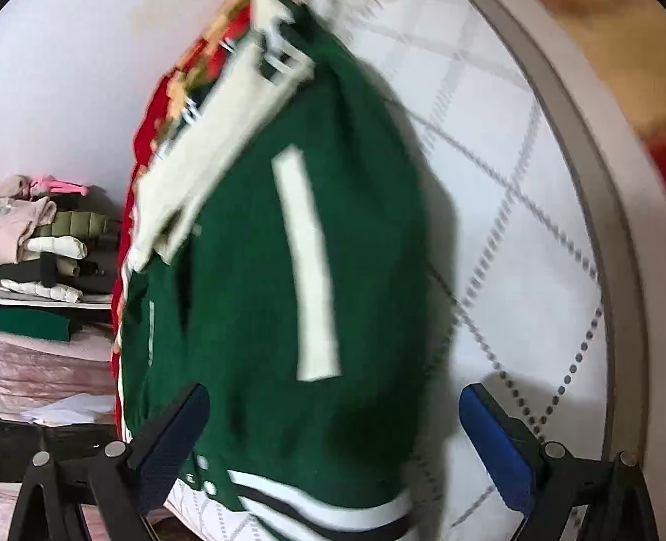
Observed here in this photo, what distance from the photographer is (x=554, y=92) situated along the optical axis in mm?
107

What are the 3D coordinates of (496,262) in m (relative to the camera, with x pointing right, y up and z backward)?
(0.073, 0.005, -0.123)

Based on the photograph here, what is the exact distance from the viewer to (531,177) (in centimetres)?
11.6

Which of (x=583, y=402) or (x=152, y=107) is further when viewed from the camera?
(x=152, y=107)

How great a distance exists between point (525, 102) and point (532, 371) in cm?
13.4

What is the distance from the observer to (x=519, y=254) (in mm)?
116

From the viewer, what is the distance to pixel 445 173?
148mm

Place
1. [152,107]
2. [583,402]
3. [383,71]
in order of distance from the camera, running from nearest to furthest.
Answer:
[583,402] < [383,71] < [152,107]

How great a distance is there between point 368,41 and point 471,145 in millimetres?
160

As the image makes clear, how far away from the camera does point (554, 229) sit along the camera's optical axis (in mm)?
106

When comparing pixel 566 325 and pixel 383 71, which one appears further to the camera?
pixel 383 71

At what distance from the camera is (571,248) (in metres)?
0.100

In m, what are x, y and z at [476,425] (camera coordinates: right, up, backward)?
(0.050, -0.052, -0.086)

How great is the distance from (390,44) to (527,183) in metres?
0.166

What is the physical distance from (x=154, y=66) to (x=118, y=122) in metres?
0.391

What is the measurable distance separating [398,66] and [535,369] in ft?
0.691

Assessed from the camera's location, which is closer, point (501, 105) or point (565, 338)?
point (565, 338)

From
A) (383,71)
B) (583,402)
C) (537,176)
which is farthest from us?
(383,71)

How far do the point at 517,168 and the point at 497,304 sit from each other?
0.218ft

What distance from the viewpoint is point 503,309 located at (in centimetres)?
11.7

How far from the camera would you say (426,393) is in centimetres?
13.0

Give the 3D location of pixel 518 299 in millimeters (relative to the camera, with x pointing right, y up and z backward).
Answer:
(79, -11, -113)

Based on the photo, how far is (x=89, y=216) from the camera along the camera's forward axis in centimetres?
131.5
